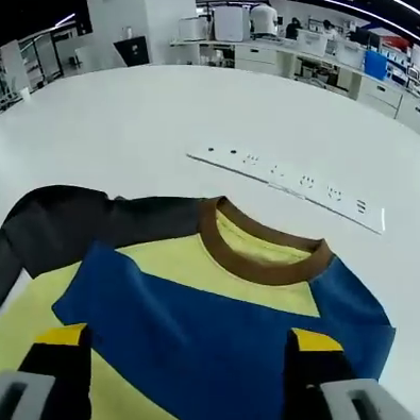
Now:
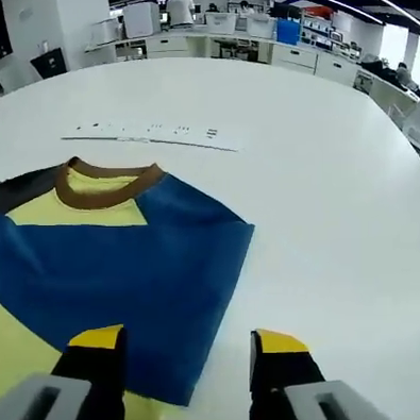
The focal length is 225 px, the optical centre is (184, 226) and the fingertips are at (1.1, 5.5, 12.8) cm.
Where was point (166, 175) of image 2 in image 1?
[334, 259]
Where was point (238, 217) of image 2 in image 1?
[388, 320]
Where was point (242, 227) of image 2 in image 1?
[389, 331]
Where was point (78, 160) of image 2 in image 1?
[227, 202]
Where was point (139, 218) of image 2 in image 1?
[312, 308]
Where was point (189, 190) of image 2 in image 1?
[357, 284]
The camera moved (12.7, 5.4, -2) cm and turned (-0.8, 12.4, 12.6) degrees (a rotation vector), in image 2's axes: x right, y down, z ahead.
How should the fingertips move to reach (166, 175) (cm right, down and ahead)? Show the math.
Match in image 1: (334, 259)
Lens distortion: too large to triangulate
Estimated depth: about 23.1 cm
Right of the camera = (x - centre x) * depth / focal length = (166 - 184) * 23.1 / 225 = -1.8 cm
Down from the camera = (y - centre y) * depth / focal length = (175 - 226) * 23.1 / 225 = -5.2 cm
From the fingertips = (right, down, depth) - fingertips = (-1.8, -5.2, 23.1) - (1.1, 5.5, 12.8) = (-2.9, -10.7, 10.3) cm
Between the fingers? no
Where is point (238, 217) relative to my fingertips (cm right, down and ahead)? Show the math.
Match in image 1: (388, 320)
Lens distortion: too large to triangulate
Estimated depth: about 19.4 cm
Right of the camera = (x - centre x) * depth / focal length = (238 - 184) * 19.4 / 225 = 4.7 cm
Down from the camera = (y - centre y) * depth / focal length = (217 - 226) * 19.4 / 225 = -0.8 cm
From the fingertips = (right, down, depth) - fingertips = (4.7, -0.8, 19.4) - (1.1, 5.5, 12.8) = (3.6, -6.3, 6.6) cm
Between the fingers? no
